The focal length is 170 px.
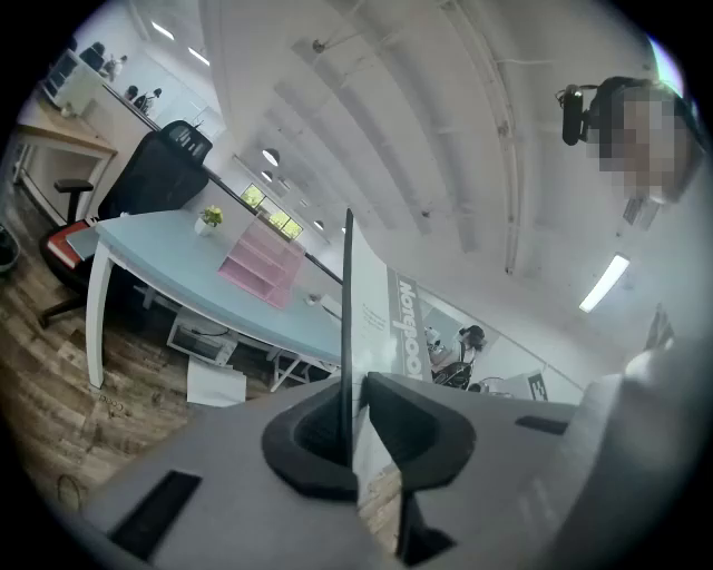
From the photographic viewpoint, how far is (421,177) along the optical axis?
2898mm

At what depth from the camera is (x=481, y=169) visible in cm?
190.6

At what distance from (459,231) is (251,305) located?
4.03 m

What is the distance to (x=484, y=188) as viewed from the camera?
2.14 m

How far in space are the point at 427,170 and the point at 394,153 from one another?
0.75 meters

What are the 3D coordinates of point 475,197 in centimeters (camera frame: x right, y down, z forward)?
(204.3, -155.5, 240.2)

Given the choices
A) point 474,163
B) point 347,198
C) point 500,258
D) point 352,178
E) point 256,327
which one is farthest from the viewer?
point 347,198

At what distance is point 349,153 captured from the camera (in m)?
3.46

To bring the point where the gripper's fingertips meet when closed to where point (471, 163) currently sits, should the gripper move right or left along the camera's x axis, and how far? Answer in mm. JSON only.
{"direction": "right", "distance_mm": 1723}

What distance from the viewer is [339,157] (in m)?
3.75

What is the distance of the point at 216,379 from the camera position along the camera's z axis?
0.81 metres

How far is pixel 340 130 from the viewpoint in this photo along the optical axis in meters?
2.97

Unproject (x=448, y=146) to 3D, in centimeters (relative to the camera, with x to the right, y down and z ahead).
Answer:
(138.8, -216.4, 196.7)

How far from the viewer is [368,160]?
11.073 feet

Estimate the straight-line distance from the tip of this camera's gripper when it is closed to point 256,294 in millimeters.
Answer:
687

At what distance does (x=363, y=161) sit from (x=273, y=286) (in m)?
4.13

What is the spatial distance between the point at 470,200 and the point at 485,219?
46.2cm

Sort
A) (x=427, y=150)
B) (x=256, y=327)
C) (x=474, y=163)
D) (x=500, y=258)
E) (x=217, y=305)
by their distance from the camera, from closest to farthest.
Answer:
1. (x=217, y=305)
2. (x=256, y=327)
3. (x=474, y=163)
4. (x=427, y=150)
5. (x=500, y=258)

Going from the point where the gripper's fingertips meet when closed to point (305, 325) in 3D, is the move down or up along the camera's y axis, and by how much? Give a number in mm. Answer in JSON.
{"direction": "down", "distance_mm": 140}

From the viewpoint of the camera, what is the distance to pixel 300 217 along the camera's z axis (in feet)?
21.28

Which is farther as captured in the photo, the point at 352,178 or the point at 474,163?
the point at 352,178

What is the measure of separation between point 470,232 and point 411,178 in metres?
1.69

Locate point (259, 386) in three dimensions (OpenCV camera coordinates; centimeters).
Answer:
(-73.8, 75.1, 103.2)

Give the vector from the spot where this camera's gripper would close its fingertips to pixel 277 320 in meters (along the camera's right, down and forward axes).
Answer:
(-0.321, 0.079, 0.501)

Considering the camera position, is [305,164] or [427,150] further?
[305,164]

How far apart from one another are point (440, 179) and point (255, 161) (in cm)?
596.8

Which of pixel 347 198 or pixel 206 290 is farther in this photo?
pixel 347 198
